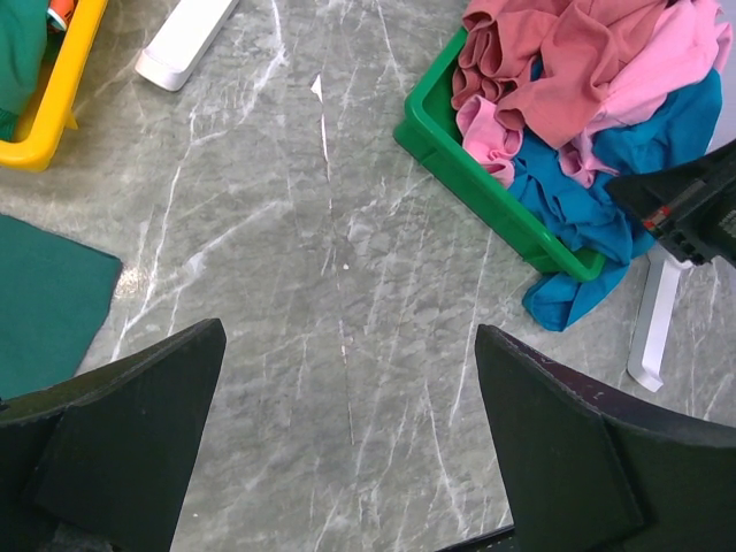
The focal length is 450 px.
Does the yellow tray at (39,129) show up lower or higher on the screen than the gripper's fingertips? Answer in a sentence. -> In the camera image, the yellow tray at (39,129) appears higher than the gripper's fingertips.
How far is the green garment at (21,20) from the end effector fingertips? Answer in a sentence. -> The distance separating the green garment at (21,20) from the fingertips is 282 millimeters.
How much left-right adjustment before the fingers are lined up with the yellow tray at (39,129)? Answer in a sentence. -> The horizontal offset in the image from the tool tip to the yellow tray is 181 millimeters to the left.
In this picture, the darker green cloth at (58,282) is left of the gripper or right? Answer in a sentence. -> To line up with the darker green cloth at (58,282), the gripper must shift left.
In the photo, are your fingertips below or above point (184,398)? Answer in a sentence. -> In the photo, the fingertips are above point (184,398).
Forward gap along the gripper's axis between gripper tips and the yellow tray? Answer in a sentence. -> Moving straight along its axis, the tool tip reaches the level of the yellow tray after 142 millimeters.
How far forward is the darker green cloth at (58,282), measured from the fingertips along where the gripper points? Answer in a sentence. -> The forward distance from the fingertips along the gripper's pointing direction to the darker green cloth at (58,282) is 99 millimeters.
